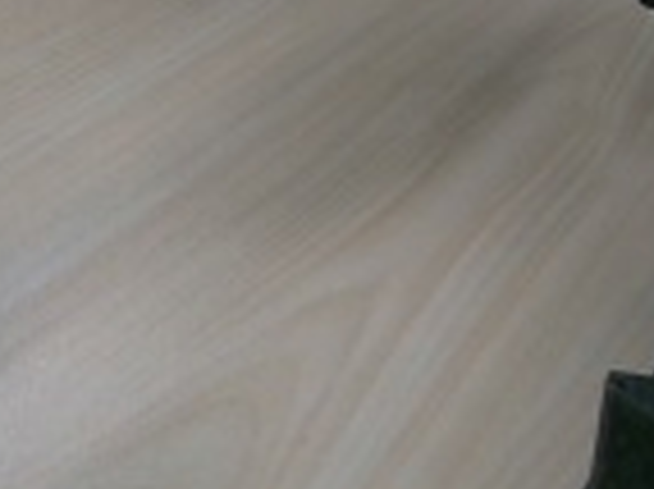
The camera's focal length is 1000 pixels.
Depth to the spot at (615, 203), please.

Depth: 29.0 cm.

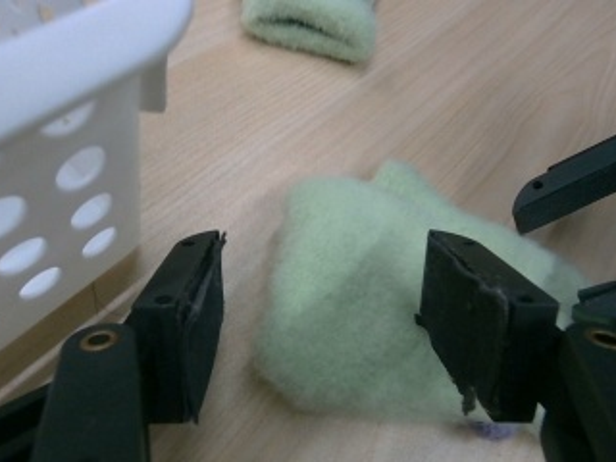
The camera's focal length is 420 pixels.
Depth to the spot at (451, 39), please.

Depth: 22.7 cm.

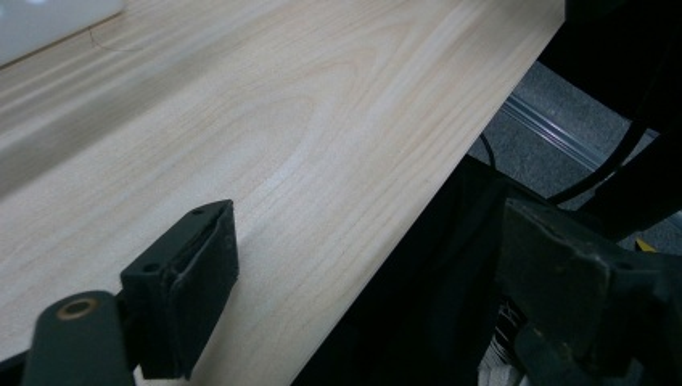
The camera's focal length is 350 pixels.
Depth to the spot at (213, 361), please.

Depth: 9.3 cm.

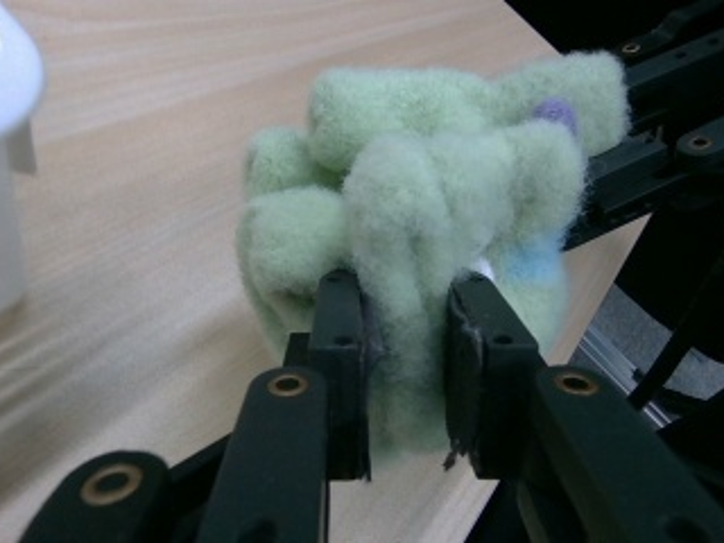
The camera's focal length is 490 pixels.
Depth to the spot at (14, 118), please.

Depth: 7.3 cm.

